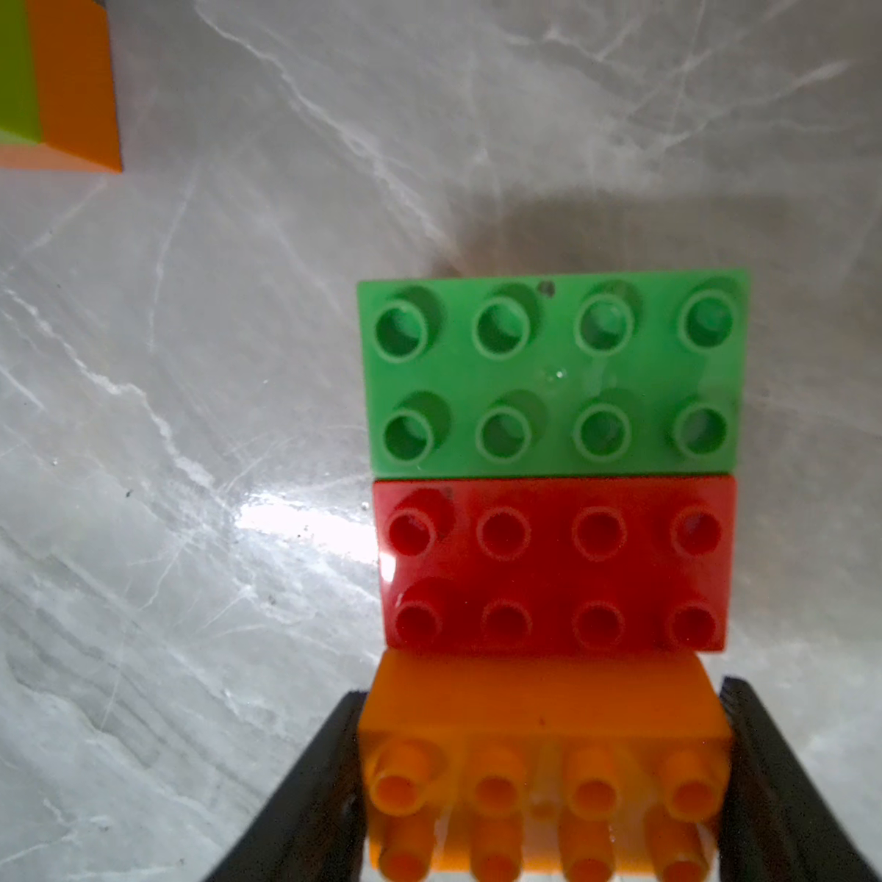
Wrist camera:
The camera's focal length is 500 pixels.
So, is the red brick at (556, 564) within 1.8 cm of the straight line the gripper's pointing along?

Nope.

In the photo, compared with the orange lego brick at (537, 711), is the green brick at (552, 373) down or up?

Up.

